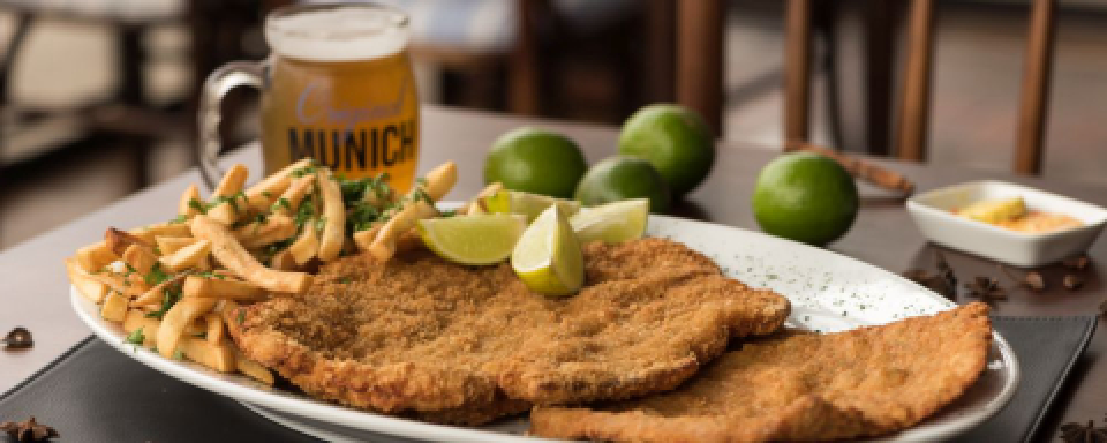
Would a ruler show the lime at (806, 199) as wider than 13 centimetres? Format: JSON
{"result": false}
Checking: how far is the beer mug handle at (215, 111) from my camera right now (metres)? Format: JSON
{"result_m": 1.119}
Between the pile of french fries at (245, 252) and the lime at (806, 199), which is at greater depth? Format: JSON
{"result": "lime"}
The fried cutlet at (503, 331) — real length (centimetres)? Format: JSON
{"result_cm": 23.4}
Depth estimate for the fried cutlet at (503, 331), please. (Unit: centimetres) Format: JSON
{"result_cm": 85.5}
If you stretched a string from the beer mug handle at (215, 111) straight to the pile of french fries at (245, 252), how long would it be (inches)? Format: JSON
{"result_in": 9.7}
